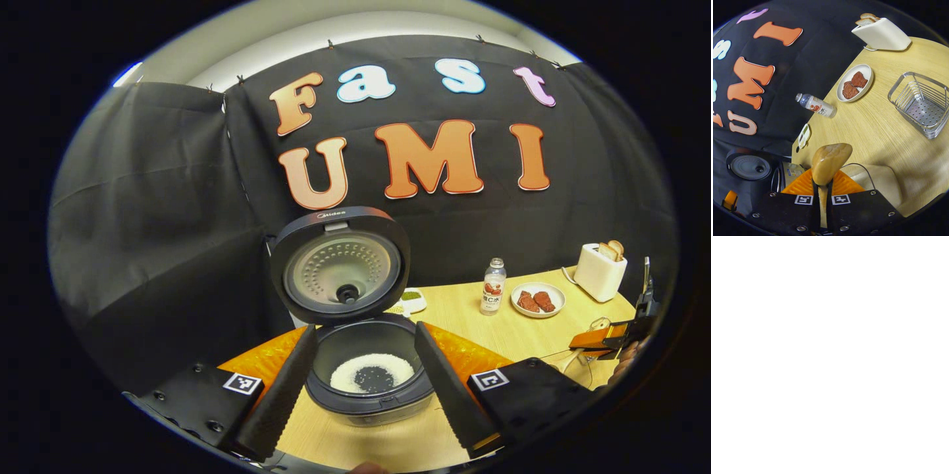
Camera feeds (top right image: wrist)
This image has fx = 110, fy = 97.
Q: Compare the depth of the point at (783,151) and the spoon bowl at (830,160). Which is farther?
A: The point at (783,151)
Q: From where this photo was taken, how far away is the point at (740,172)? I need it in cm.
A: 27.3 centimetres
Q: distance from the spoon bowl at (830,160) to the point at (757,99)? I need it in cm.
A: 72.5 centimetres
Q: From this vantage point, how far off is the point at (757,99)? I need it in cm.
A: 58.0 centimetres
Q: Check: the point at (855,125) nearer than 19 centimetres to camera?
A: No
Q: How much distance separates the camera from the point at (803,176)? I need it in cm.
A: 10.1 centimetres
